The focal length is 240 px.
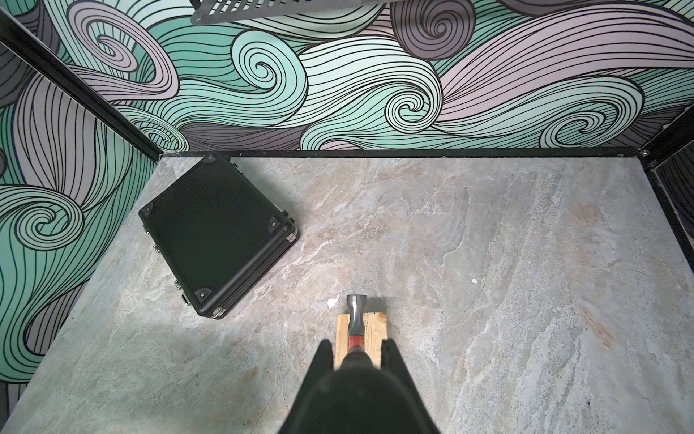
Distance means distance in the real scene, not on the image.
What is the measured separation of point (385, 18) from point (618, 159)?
523 millimetres

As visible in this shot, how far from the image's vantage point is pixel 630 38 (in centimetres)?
35.9

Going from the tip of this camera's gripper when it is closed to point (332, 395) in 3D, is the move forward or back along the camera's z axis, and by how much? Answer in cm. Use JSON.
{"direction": "back", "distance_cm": 3.0}

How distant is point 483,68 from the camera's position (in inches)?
16.76

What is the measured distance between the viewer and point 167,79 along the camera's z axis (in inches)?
20.79

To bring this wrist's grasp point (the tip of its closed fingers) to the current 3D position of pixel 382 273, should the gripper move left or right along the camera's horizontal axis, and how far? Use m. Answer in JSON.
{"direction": "right", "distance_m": 0.053}

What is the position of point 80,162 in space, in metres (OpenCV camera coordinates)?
(-0.639, -0.113, 0.570)

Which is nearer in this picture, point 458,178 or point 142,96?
point 458,178

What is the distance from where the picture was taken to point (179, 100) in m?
0.57

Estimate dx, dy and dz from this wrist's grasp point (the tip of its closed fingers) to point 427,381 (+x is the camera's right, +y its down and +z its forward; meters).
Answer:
(0.110, 0.181, 0.267)

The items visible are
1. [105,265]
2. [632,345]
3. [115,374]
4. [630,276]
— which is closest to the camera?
[632,345]

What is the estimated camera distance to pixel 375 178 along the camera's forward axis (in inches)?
21.51

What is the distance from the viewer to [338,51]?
433 mm

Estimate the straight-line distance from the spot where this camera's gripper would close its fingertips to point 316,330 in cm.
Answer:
35.2

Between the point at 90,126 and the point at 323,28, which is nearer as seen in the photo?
the point at 323,28

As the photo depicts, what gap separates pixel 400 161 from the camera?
0.56 meters

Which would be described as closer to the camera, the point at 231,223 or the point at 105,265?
the point at 231,223

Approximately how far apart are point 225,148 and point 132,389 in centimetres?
52.5

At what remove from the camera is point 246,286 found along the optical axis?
1.461 ft

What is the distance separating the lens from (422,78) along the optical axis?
455mm

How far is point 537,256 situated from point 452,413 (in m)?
0.28

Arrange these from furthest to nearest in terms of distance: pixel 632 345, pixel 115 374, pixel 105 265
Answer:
pixel 105 265 → pixel 115 374 → pixel 632 345

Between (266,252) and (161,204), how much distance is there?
0.916 ft

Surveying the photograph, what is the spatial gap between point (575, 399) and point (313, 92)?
0.64 meters

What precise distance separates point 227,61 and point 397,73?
331mm

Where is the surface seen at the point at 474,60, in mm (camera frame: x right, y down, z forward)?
(208, -246, 417)

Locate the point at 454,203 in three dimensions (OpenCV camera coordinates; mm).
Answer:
(204, -20, 490)
